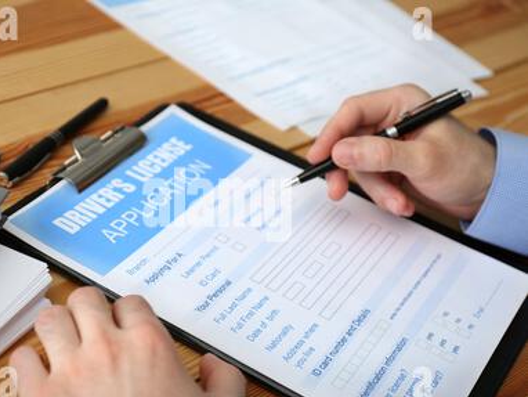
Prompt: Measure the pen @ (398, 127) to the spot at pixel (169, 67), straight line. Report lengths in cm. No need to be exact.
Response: ~21 cm

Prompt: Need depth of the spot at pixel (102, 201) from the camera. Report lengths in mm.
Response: ~721 mm

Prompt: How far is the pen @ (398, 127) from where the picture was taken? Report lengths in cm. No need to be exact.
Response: ~75 cm

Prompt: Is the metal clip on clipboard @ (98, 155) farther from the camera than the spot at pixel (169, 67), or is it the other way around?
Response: the spot at pixel (169, 67)

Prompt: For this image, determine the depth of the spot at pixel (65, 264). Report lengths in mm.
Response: ~675 mm

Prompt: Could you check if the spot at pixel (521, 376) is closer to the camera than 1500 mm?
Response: yep

